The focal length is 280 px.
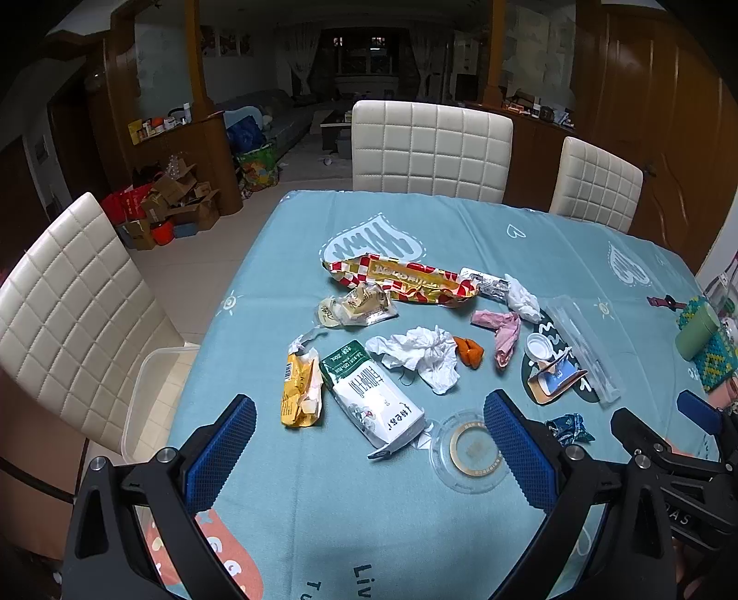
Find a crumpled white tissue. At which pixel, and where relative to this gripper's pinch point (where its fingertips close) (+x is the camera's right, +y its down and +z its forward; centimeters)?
(422, 353), offset (5.5, 0.7, 15.4)

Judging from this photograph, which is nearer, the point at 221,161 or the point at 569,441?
the point at 569,441

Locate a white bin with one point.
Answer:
(152, 393)

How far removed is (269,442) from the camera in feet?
0.81

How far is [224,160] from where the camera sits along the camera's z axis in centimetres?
175.4

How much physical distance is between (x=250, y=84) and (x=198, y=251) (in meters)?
3.56

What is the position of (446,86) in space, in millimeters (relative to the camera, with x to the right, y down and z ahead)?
(1276, -3772, 3458)

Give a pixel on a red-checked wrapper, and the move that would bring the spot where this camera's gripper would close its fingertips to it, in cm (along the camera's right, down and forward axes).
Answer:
[406, 279], offset (5.1, -8.0, 25.1)

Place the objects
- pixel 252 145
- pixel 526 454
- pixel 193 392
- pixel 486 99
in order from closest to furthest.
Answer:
pixel 526 454
pixel 193 392
pixel 486 99
pixel 252 145

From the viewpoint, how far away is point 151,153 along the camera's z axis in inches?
59.56

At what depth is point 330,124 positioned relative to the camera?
2696mm

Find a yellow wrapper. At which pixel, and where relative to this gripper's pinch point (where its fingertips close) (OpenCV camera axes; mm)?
(300, 393), offset (-68, 44, 135)

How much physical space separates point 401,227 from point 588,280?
1.227 feet

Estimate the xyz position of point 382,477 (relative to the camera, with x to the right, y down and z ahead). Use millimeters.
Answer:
(12, 151, 230)

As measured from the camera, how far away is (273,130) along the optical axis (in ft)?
8.88

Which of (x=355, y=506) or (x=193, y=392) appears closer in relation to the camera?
(x=355, y=506)

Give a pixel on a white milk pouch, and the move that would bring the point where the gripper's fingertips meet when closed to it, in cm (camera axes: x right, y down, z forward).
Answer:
(371, 399), offset (0.2, 4.1, 10.9)

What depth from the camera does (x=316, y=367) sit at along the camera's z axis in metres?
0.29

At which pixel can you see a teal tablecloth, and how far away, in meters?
(461,217), 0.522 meters

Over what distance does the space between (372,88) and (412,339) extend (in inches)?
239.18

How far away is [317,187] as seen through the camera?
7.674 feet

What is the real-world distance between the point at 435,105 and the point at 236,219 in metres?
1.95

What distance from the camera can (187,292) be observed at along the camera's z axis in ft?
4.84
